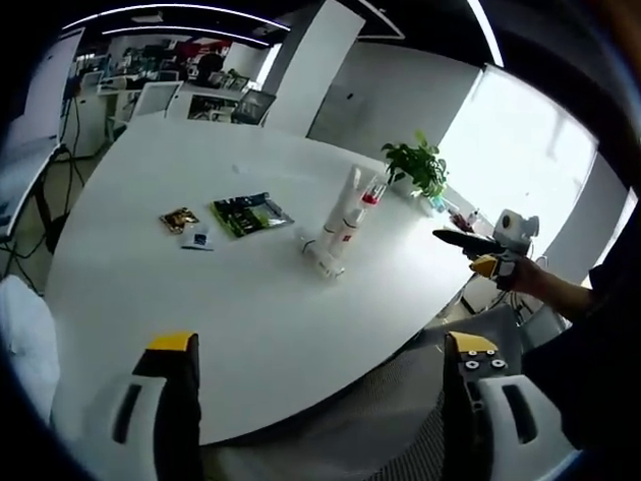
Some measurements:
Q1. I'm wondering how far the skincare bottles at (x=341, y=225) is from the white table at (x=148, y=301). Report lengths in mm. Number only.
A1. 359

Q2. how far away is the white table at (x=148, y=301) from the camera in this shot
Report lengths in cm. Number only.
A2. 21.0

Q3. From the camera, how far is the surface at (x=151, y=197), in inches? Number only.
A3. 13.5

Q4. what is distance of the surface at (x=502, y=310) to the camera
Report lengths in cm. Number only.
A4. 25.6

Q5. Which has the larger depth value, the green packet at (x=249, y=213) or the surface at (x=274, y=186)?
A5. surface at (x=274, y=186)

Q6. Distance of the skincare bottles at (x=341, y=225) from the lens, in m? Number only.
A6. 0.417

